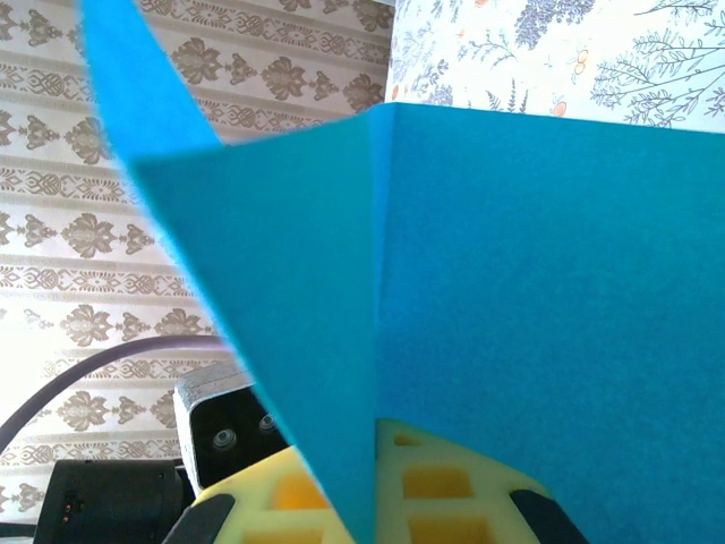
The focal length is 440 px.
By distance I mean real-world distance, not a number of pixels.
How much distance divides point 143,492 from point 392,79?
0.627m

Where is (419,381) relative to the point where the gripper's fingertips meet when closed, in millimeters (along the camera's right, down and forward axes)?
(13, -6, 24)

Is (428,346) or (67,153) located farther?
(67,153)

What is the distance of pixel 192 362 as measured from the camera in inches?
29.17

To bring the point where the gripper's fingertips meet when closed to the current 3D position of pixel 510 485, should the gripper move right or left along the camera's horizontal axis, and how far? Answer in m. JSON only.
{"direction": "right", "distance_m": 0.020}

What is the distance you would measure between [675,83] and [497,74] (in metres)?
0.190

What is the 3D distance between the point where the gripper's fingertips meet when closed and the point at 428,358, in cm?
3.2

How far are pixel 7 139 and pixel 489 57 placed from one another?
65.5 centimetres

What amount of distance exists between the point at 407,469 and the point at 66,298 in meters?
0.759

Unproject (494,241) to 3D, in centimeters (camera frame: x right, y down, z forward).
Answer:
(3.5, -0.8, 12.1)

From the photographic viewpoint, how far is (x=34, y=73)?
0.616 metres

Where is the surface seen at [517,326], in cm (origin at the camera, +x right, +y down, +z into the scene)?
(4.0, 1.4, 11.6)

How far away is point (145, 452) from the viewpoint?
74.1 cm

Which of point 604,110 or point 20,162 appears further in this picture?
point 20,162

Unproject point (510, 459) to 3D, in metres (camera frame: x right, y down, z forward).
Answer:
(0.036, 0.047, 0.110)

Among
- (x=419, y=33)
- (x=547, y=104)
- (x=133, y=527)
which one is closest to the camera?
(x=133, y=527)

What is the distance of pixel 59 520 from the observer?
0.200 metres

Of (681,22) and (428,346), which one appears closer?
(428,346)

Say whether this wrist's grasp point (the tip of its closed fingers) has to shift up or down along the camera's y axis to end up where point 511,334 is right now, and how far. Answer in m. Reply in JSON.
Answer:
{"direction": "up", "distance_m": 0.019}

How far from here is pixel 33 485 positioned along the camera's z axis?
697 mm

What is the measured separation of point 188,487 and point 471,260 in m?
0.215

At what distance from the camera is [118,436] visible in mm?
723

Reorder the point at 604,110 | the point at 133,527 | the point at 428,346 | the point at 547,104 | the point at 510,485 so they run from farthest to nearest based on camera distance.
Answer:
the point at 547,104
the point at 604,110
the point at 133,527
the point at 428,346
the point at 510,485

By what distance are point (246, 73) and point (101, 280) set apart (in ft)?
1.302

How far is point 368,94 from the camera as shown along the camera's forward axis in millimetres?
765

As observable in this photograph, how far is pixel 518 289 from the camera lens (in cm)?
11.7

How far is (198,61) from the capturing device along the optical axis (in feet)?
2.220
